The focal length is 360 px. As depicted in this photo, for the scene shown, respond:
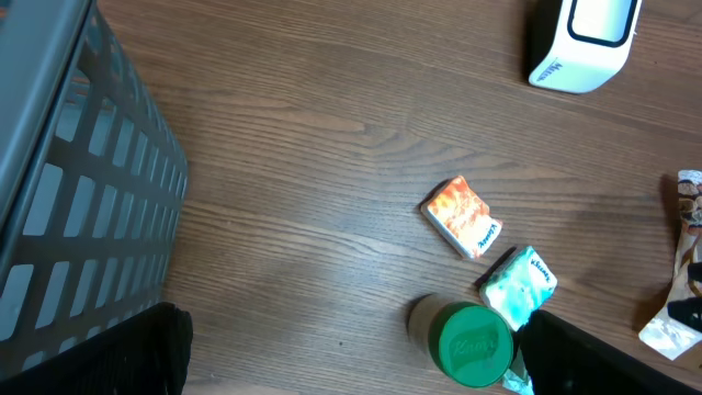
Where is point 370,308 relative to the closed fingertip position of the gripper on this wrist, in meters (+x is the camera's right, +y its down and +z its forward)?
(0.019, 0.080, 0.273)

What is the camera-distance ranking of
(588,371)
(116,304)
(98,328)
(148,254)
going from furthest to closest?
(148,254), (116,304), (98,328), (588,371)

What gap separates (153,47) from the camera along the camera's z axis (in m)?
0.377

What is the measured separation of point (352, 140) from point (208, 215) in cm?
16.9

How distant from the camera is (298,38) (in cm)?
40.1

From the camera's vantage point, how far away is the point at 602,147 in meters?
0.436

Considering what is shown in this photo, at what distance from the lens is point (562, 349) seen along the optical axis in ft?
0.259

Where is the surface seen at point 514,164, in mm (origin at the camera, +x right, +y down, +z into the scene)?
(190, -40, 416)

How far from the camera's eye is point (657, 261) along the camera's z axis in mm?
423

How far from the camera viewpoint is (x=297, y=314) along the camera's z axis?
35.8cm

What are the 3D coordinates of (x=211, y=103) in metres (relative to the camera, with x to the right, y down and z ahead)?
(-0.150, -0.101, 0.377)

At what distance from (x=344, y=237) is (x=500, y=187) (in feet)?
0.621

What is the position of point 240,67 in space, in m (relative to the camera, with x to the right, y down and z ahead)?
(-0.122, -0.143, 0.387)

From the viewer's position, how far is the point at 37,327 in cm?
13.3

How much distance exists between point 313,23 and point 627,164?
0.419 meters

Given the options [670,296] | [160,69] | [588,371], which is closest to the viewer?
[588,371]

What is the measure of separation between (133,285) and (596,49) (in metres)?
0.480

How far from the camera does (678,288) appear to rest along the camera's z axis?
16.27 inches

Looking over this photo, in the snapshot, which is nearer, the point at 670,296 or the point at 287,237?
the point at 287,237

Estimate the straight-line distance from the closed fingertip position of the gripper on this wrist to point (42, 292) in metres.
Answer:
0.122

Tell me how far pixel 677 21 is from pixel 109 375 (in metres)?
0.696

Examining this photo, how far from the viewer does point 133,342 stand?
0.246ft

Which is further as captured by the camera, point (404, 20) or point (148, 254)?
point (404, 20)

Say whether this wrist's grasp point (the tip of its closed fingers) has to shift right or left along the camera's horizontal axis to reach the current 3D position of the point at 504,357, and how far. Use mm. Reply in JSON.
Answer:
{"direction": "right", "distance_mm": 127}

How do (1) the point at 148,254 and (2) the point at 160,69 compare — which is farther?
(2) the point at 160,69

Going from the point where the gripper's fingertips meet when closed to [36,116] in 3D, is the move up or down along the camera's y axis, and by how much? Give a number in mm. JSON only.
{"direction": "up", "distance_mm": 59}

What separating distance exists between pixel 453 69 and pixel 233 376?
41.0 centimetres
